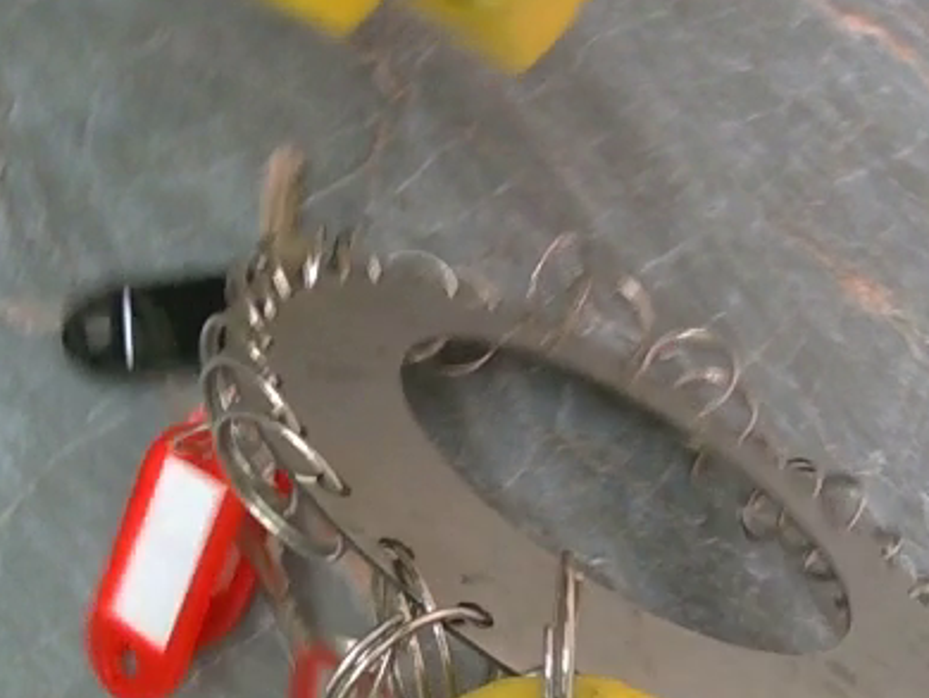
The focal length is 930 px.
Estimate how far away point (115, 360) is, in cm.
17.6
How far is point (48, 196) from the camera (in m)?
0.188
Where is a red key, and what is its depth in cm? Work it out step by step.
Pixel: (177, 587)
Edge pixels: (115, 540), (254, 590)
Size in the image = sqrt((254 - 115)^2 + (590 - 540)^2) = 148 px
Real size: about 2.6 cm
Depth = focal length * real size / size in the image = 930 * 2.6 / 148 = 16.3 cm
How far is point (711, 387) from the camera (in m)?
0.237
